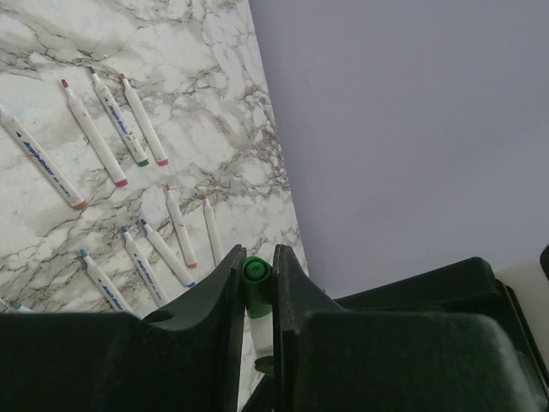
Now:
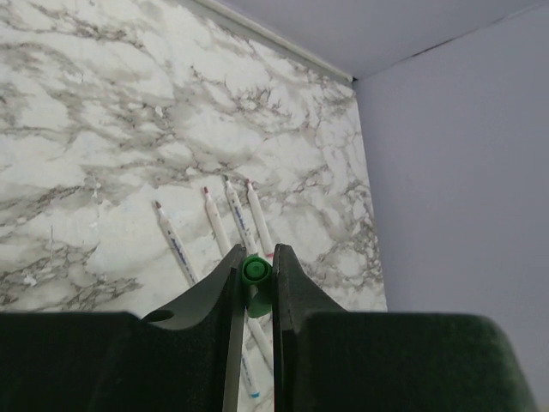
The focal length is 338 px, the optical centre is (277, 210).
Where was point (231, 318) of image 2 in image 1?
on the gripper
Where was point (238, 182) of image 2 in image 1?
[110, 77]
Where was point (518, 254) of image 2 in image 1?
[406, 147]
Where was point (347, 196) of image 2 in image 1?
[246, 101]
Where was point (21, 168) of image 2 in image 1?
out of view
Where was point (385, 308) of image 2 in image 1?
[294, 216]
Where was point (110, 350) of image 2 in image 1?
on the gripper
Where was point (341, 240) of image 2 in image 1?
[244, 148]
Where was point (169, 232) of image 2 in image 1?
[19, 134]
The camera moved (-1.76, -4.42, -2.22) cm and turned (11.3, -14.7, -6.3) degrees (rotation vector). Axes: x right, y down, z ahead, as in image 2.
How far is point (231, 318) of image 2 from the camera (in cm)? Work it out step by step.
In image 1: it moves with the camera, so can't triangulate
Depth ≈ 8.8 cm
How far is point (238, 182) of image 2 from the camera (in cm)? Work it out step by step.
In image 1: (110, 77)
Lens distortion: small
Without the rotation = (110, 77) rotated by (-11.3, 14.7, 6.3) degrees = (223, 146)
Parallax in y = 146 - 182 = -36 px
Pixels from centre = 146 - 210 = -64 px
Depth = (focal length * move down - pixels from centre * move ahead) / parallax = (338 * (-4.42) - (-64) * (-2.22)) / (-36) = (-1493.96 - 142.08) / (-36) = -1636.04 / (-36) = 45.4 cm
